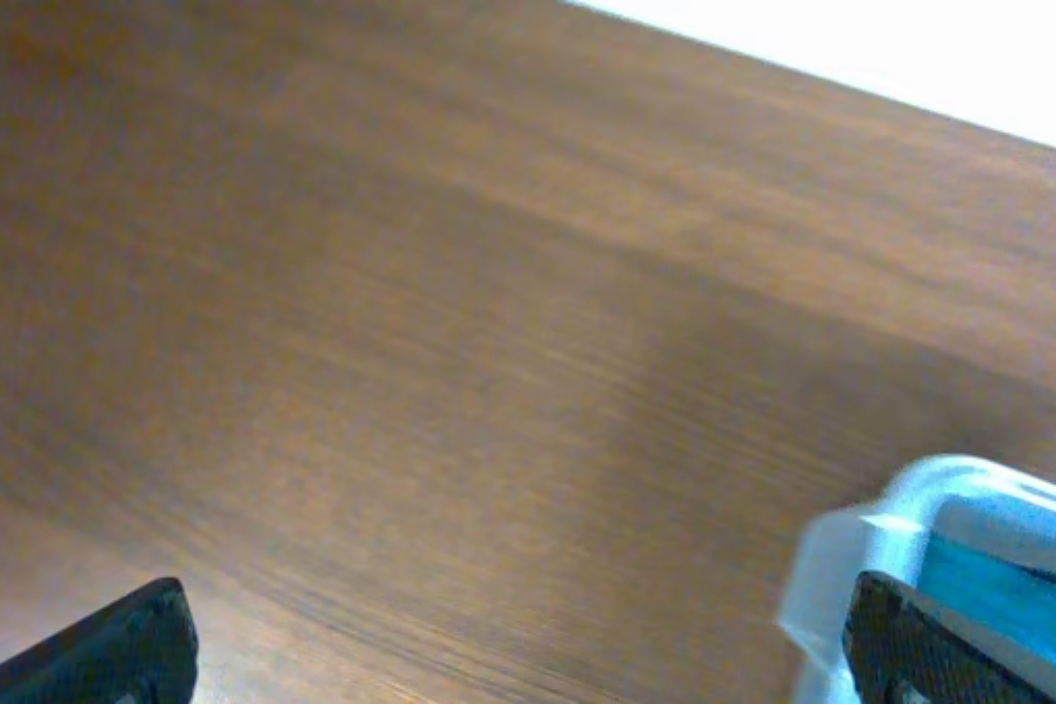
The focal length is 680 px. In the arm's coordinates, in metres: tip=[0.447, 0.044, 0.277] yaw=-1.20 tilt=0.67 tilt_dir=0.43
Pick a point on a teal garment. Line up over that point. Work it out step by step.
Teal garment: pixel (1032, 609)
Where the gripper would land: (548, 546)
Gap right in the image: about 0.171 m
Gap up in the image: about -0.016 m
Image right, in the arm's axes = (cos(yaw), sin(yaw)) = (cos(-1.20), sin(-1.20)) = (0.362, -0.932)
Image up, in the arm's axes = (-sin(yaw), cos(yaw)) = (0.932, 0.362)
Move = gap right * image right + gap up * image up = 0.171 * (0.362, -0.932) + (-0.016) * (0.932, 0.362) = (0.047, -0.165) m
Goal = tip + move = (0.447, 0.044) + (0.047, -0.165) = (0.494, -0.121) m
Distance to move = sqrt(0.047^2 + (-0.165)^2) = 0.172 m
Lined up already (within 0.02 m)? 0.172 >= 0.02, so no
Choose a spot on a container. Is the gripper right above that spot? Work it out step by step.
Container: pixel (963, 504)
Where the gripper would land: (548, 546)
Gap right in the image: about 0.156 m
Gap up in the image: about 0.020 m
Image right, in the arm's axes = (cos(yaw), sin(yaw)) = (cos(-1.20), sin(-1.20)) = (0.362, -0.932)
Image up, in the arm's axes = (-sin(yaw), cos(yaw)) = (0.932, 0.362)
Move = gap right * image right + gap up * image up = 0.156 * (0.362, -0.932) + 0.020 * (0.932, 0.362) = (0.075, -0.138) m
Goal = tip + move = (0.447, 0.044) + (0.075, -0.138) = (0.522, -0.094) m
Distance to move = sqrt(0.075^2 + (-0.138)^2) = 0.157 m
Lined up (within 0.02 m)? 0.157 >= 0.02, so no
